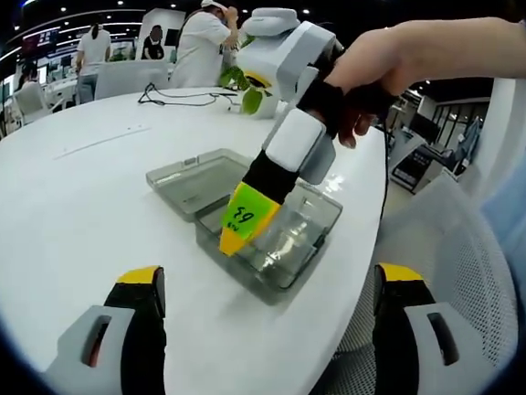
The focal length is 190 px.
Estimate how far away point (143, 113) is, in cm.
51.4
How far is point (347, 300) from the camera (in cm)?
17.9
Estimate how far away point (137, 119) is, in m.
0.466
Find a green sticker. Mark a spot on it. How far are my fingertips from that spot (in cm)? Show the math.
Where the fingertips would meet: at (273, 274), depth ≈ 11.6 cm
Green sticker: at (249, 208), depth ≈ 13.2 cm
Ahead = object depth − fingertip depth = 13.2 − 11.6 = 1.6 cm
Right of the fingertips ≈ -1.6 cm
Down from the fingertips ≈ -4.2 cm
Distance = √(ahead² + right² + down²) = √(1.6² + (-1.6)² + (-4.2)²) = 4.8 cm
